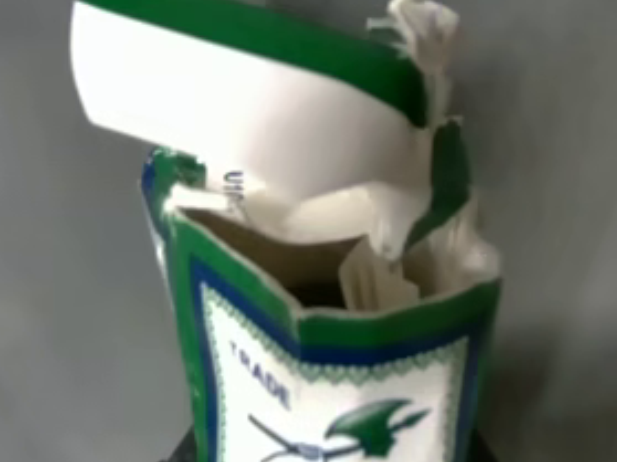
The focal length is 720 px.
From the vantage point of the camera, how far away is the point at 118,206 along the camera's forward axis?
3.96 inches

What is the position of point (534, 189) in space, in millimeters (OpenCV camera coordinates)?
(31, -6, 96)

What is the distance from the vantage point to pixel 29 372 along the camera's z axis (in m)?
0.114

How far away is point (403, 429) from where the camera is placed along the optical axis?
6.1 cm

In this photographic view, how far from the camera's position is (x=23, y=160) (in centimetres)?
9.8

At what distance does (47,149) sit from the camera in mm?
97

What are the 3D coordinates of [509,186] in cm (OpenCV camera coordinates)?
(2.7, -0.6, 9.7)

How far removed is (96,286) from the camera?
0.348ft

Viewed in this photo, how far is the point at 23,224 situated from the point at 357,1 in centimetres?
5.5

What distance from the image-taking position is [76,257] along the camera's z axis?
104 mm

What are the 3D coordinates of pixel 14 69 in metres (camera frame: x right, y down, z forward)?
(-0.038, -0.021, 0.093)

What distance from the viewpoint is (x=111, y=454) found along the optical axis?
0.122m

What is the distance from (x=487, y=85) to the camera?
0.299 ft

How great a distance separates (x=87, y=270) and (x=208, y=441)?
0.147 ft
